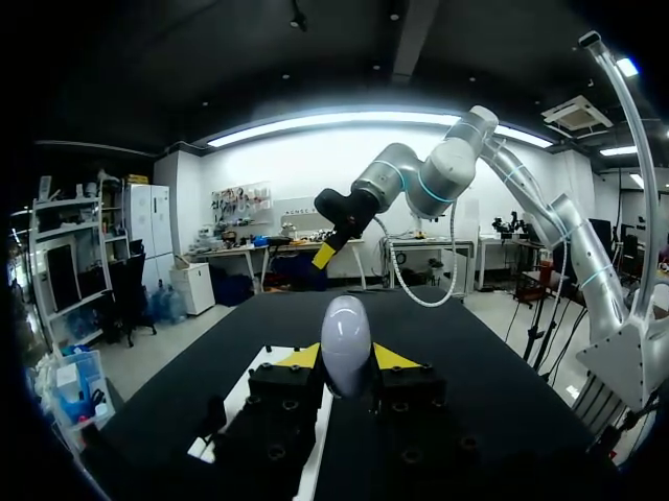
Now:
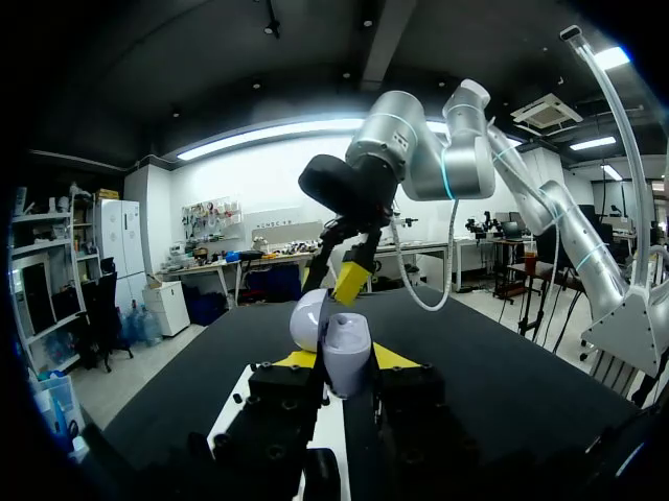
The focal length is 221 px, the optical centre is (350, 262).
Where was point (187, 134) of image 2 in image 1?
[217, 122]
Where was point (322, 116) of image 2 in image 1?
[352, 108]
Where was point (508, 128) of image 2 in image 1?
[539, 128]
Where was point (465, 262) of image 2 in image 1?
[489, 261]
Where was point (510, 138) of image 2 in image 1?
[540, 139]
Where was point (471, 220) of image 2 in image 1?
[498, 219]
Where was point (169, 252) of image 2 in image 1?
[198, 234]
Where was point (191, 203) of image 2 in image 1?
[221, 188]
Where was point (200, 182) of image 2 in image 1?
[230, 167]
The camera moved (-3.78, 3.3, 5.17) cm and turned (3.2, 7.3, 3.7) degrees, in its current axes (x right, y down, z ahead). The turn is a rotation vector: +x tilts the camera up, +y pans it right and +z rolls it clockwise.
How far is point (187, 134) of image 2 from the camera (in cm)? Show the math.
Match in image 1: (217, 122)
Lens distortion: too large to triangulate
Depth by eye: about 228.8 cm
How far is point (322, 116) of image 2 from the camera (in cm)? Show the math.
Match in image 1: (352, 108)
Lens distortion: too large to triangulate
Depth by eye: about 241.7 cm
